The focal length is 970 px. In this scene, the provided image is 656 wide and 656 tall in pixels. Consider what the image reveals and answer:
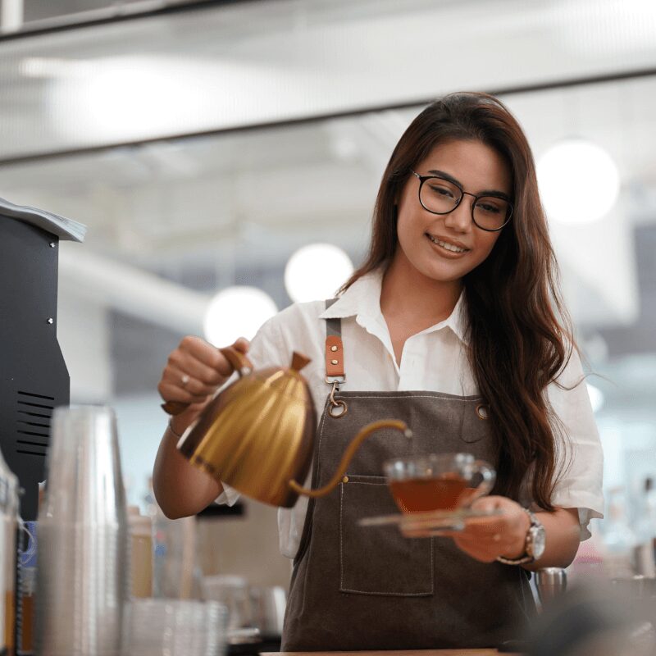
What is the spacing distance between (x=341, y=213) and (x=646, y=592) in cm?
582

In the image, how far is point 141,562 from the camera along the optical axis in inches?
71.6

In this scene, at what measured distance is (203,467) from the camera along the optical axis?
1039 mm

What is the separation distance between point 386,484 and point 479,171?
0.55 meters

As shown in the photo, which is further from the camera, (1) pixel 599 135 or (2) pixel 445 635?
(1) pixel 599 135

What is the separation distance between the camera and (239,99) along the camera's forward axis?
153 inches

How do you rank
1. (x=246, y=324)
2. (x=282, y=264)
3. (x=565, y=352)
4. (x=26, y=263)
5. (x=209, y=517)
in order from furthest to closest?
1. (x=282, y=264)
2. (x=246, y=324)
3. (x=209, y=517)
4. (x=565, y=352)
5. (x=26, y=263)

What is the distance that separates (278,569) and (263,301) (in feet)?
8.54

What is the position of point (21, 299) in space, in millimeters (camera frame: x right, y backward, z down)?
(-444, -1411, -41)

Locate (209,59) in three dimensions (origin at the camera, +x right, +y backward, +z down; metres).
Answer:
(-0.47, -3.88, -1.07)

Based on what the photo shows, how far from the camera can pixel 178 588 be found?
347 centimetres

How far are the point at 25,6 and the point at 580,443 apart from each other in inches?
135

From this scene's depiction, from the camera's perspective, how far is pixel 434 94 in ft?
12.3

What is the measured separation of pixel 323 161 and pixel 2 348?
5.20 metres

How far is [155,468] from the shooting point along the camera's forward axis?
1509 mm

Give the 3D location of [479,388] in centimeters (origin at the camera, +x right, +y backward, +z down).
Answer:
(26, -166, 10)

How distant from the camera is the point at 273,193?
6781 mm

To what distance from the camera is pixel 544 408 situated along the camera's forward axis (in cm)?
164

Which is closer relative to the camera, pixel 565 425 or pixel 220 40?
pixel 565 425

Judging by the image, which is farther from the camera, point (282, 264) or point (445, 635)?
point (282, 264)

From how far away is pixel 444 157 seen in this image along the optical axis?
170cm

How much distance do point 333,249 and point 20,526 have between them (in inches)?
179

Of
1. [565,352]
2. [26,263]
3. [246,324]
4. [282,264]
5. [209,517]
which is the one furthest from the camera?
[282,264]
